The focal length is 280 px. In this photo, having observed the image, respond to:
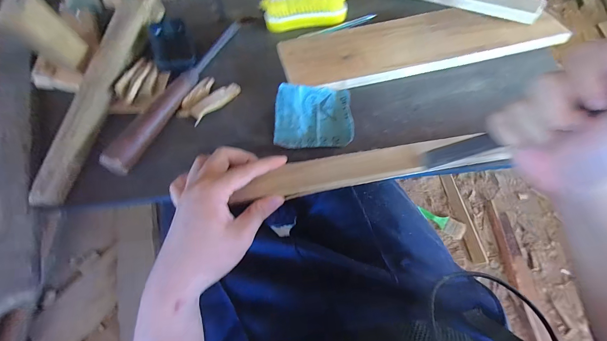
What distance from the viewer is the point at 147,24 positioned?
1.371 feet

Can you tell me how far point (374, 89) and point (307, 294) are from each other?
28.1cm

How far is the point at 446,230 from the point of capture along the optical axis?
0.990 meters

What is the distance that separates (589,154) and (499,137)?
2.19 inches

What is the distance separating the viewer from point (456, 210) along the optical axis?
3.365 feet

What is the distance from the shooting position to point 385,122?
343 millimetres

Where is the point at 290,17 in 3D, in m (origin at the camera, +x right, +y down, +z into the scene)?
(-0.020, -0.235, 0.425)

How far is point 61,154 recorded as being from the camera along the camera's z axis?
0.298m

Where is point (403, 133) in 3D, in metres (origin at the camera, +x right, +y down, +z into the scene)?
(0.119, -0.044, 0.332)

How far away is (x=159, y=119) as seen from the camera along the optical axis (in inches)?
13.47

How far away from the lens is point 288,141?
0.329 meters

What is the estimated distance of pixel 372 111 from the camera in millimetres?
351

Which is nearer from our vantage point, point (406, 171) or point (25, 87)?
point (406, 171)

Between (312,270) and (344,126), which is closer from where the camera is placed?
(344,126)

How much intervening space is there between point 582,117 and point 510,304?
92.2 cm

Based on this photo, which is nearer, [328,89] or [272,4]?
[328,89]

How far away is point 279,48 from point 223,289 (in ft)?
1.130

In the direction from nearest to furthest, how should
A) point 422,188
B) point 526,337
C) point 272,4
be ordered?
1. point 272,4
2. point 526,337
3. point 422,188

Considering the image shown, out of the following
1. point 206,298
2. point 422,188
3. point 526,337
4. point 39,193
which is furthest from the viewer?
point 422,188

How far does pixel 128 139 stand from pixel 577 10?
2.108 metres

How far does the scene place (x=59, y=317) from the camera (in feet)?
2.892

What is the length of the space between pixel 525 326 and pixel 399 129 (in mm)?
907

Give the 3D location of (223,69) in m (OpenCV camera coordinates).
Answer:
(-0.112, -0.142, 0.390)
